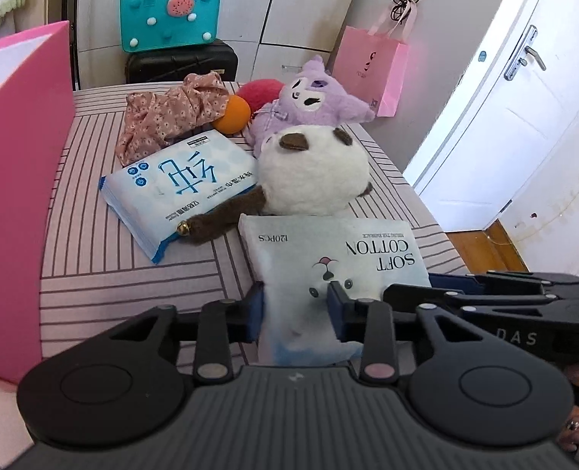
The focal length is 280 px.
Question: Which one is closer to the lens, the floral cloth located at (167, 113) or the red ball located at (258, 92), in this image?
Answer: The floral cloth.

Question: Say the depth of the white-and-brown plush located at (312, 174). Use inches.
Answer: 7.3 inches.

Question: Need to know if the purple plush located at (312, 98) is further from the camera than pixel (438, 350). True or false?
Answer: True.

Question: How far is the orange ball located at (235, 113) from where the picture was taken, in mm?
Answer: 249 millimetres.

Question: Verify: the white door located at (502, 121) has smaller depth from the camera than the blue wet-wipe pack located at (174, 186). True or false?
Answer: False.

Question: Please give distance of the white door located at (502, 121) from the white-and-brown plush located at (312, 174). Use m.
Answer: 0.985 metres.

